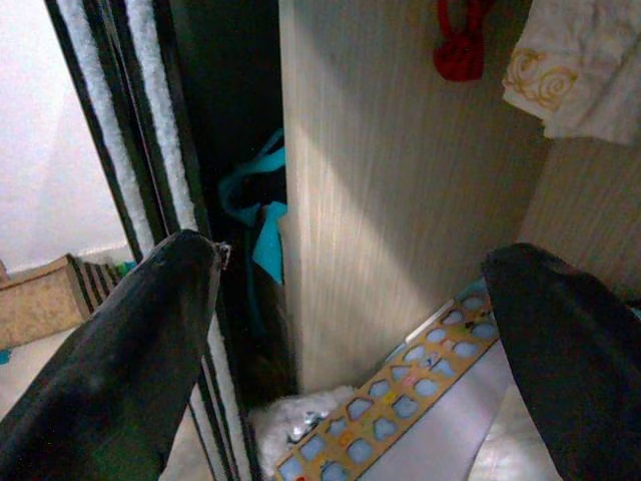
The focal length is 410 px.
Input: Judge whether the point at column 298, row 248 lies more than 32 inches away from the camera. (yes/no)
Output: No
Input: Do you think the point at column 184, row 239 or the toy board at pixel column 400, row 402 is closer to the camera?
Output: The point at column 184, row 239
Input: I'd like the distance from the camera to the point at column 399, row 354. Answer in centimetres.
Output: Roughly 55.8 centimetres
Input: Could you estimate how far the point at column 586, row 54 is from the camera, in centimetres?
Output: Roughly 26.5 centimetres
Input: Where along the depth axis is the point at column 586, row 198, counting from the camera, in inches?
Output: Roughly 20.0 inches
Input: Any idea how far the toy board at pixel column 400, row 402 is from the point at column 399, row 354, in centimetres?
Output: Roughly 7.8 centimetres
